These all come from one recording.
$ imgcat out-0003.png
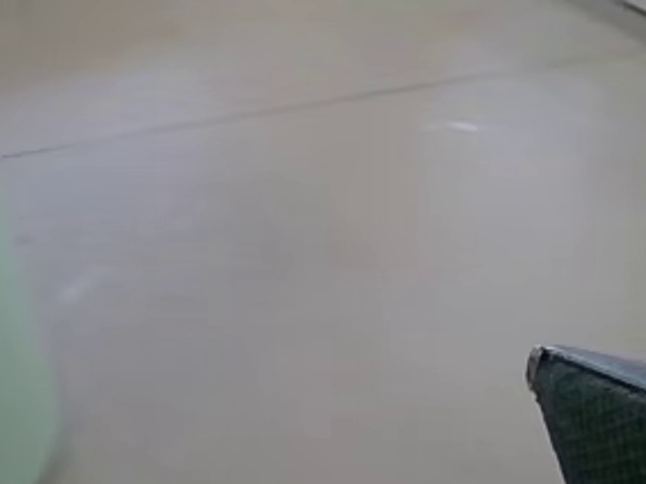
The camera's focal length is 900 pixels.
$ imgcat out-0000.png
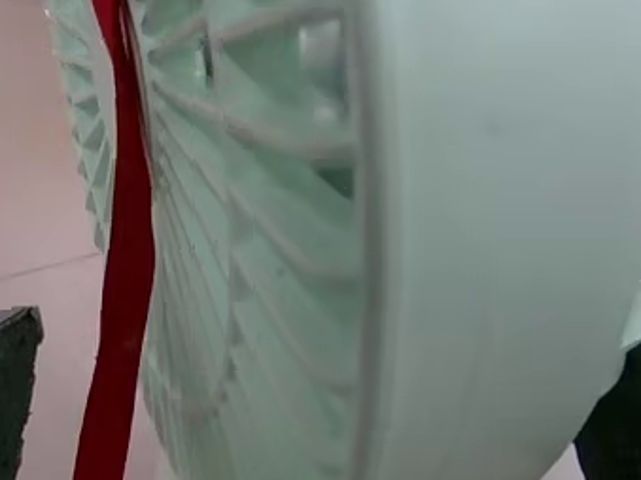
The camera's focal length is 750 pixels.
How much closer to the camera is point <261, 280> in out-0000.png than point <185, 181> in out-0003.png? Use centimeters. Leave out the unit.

22.8

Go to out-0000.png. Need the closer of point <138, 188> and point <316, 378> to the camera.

point <316, 378>

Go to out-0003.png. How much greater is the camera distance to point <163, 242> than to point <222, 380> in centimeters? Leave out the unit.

5.2

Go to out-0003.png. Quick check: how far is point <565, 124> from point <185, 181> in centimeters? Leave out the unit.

15.4

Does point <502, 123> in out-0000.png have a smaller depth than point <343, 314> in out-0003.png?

yes

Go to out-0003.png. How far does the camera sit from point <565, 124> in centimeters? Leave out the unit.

36.6

